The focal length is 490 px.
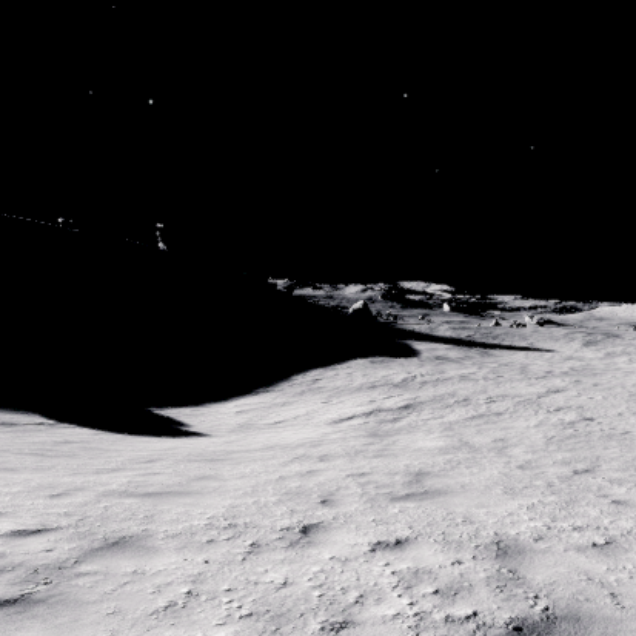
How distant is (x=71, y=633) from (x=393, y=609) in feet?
7.79

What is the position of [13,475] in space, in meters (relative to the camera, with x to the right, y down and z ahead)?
(-5.83, 3.03, 8.71)

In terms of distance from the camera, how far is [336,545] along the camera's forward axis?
5091 millimetres

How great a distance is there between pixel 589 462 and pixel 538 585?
6.96 m

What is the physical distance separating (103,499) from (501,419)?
46.6ft

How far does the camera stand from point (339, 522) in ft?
19.6

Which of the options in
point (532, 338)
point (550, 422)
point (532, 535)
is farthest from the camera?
point (532, 338)

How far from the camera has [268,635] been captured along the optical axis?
3170 mm

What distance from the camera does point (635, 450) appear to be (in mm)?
11087

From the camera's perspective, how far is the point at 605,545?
204 inches

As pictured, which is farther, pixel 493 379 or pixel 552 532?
pixel 493 379

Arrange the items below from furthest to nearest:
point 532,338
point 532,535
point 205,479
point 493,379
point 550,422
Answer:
1. point 532,338
2. point 493,379
3. point 550,422
4. point 205,479
5. point 532,535

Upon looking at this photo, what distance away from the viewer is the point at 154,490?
25.5ft

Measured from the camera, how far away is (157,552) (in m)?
4.85

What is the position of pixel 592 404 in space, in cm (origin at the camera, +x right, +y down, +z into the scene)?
(1046, 349, 1951)

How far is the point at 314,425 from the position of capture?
64.6ft

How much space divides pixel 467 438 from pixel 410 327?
65032mm

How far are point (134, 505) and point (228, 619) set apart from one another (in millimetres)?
3869

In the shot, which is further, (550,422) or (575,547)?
(550,422)

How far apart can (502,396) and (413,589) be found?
823 inches

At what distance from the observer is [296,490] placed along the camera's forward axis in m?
7.86

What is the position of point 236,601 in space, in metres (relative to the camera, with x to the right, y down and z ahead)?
(-0.66, 2.30, 3.70)

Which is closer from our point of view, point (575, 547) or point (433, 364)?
point (575, 547)
